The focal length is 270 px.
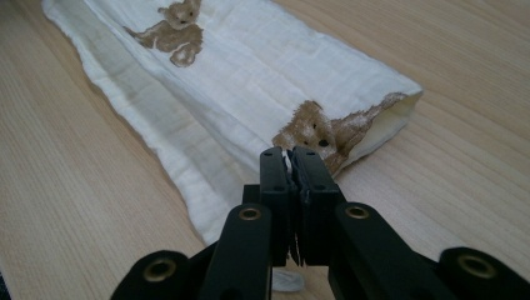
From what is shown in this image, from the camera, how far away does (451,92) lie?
171mm

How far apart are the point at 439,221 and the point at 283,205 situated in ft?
0.337

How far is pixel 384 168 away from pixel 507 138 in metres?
0.074

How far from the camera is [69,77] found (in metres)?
0.197

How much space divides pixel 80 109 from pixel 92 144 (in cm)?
3.2

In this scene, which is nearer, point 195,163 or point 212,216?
point 212,216

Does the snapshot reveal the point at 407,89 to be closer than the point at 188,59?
Yes

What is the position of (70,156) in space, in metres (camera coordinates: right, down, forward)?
(-0.118, 0.004, 0.164)

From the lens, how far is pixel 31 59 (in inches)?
8.23

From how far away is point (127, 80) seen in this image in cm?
19.0

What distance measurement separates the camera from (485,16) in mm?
201

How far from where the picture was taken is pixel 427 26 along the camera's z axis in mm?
200

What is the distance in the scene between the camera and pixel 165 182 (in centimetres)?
15.3

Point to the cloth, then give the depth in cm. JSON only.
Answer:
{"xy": [250, 82], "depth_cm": 17.6}

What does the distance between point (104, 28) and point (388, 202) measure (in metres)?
0.241

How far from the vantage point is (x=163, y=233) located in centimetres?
13.9

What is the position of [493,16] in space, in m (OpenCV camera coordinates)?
(0.169, -0.099, 0.200)
